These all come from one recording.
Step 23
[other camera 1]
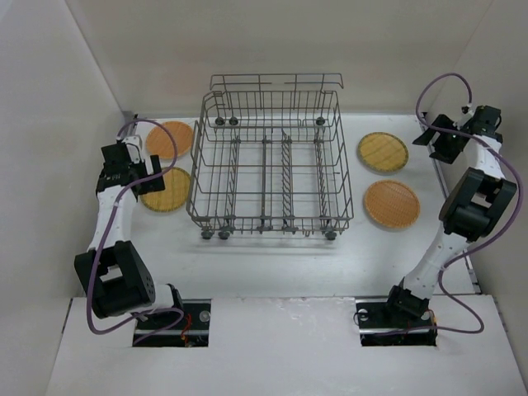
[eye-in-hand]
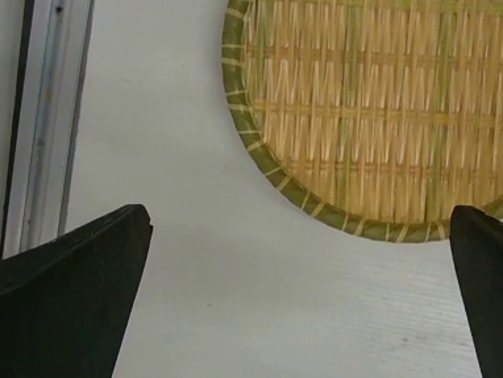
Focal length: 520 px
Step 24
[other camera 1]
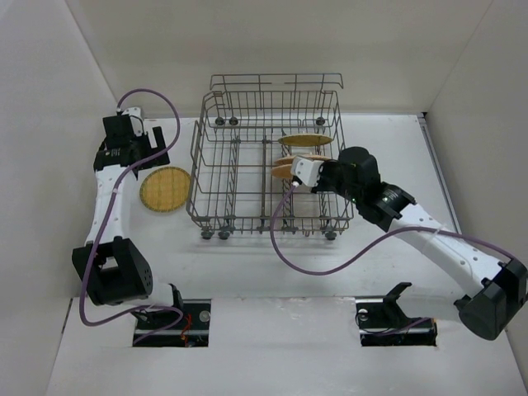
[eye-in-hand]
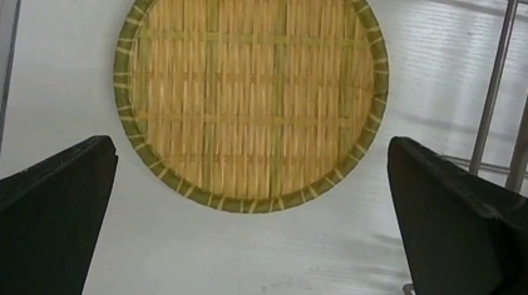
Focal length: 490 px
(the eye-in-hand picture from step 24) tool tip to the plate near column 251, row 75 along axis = 13.5 centimetres
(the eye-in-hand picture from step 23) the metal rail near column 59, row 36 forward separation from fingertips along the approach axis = 17.3 centimetres
